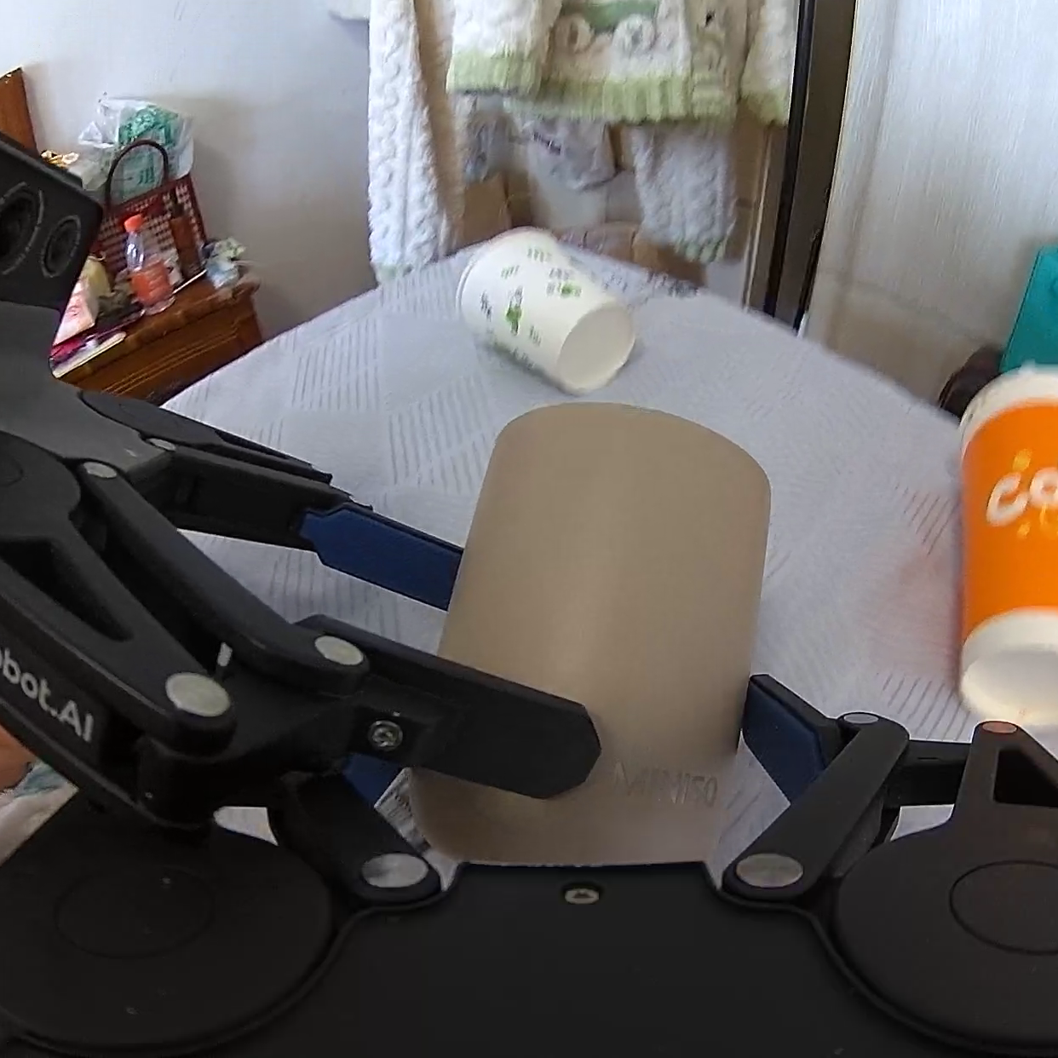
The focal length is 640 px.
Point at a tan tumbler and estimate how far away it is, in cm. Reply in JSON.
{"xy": [616, 540], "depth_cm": 11.9}
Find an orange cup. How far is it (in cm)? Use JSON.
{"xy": [1042, 433], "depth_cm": 20.4}
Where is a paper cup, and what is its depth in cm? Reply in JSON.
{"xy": [540, 310], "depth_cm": 29.5}
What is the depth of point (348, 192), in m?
1.240
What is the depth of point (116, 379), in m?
0.801
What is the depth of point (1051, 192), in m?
0.560
